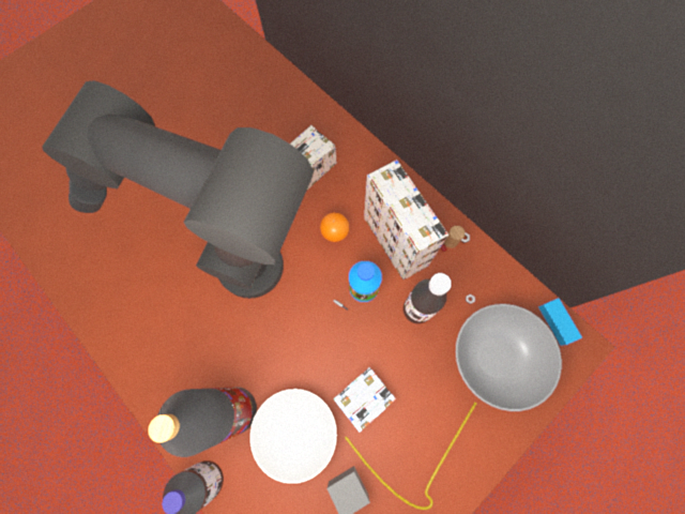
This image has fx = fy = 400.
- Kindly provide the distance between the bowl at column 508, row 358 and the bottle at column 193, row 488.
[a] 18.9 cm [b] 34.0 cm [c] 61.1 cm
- c
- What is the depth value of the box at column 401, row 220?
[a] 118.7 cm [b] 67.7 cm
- b
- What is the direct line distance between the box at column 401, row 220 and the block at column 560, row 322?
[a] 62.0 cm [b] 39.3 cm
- b
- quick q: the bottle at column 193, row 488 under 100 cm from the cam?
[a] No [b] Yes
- b
